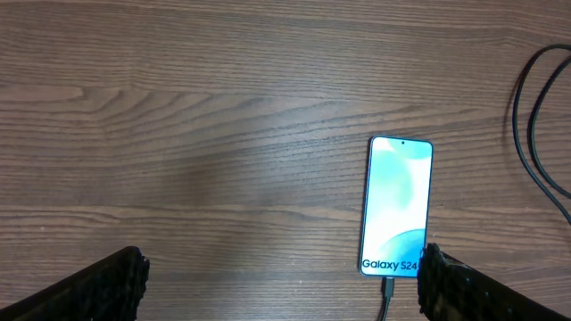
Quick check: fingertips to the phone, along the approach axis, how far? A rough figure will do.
around 8 inches
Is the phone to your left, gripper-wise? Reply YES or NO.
NO
